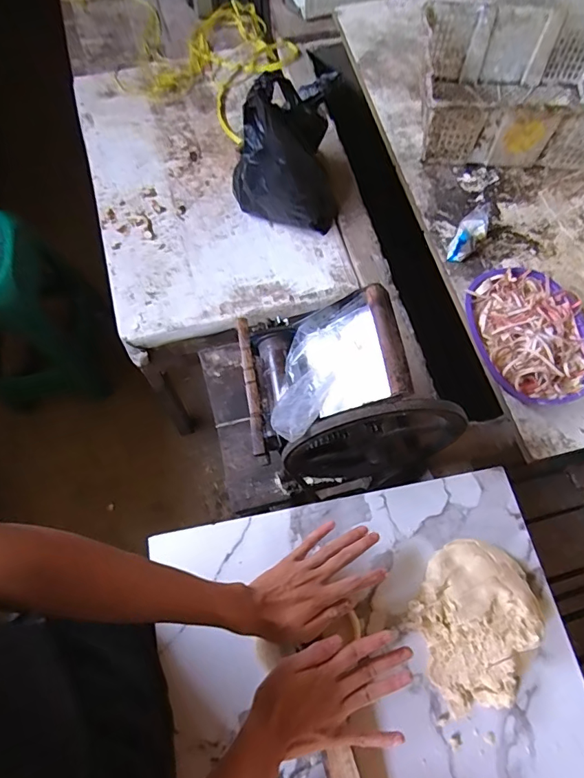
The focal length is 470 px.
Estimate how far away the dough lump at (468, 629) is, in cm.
56.0
